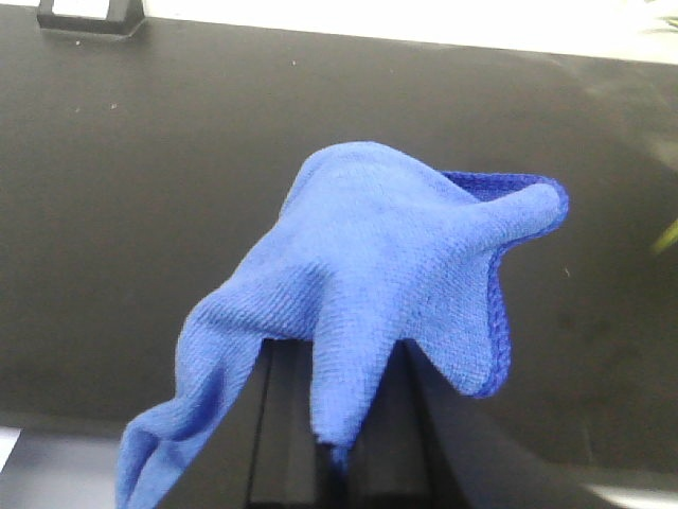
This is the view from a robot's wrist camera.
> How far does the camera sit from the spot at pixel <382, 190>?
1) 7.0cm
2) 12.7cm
2
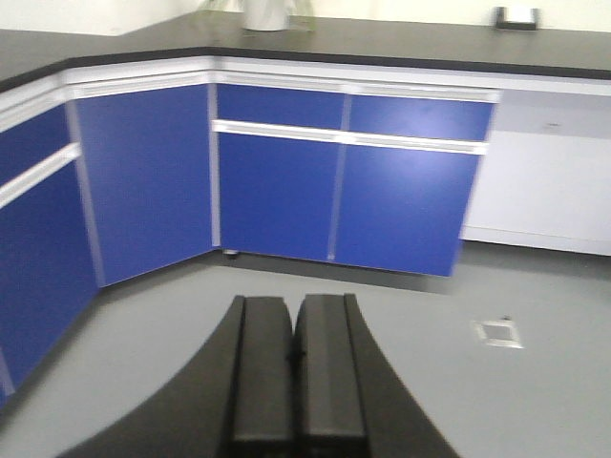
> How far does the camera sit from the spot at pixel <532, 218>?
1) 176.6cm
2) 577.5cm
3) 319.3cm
1
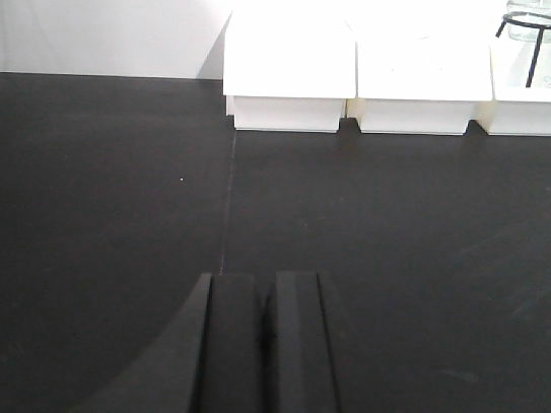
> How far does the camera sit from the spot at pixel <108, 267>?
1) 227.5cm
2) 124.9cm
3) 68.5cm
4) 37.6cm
4
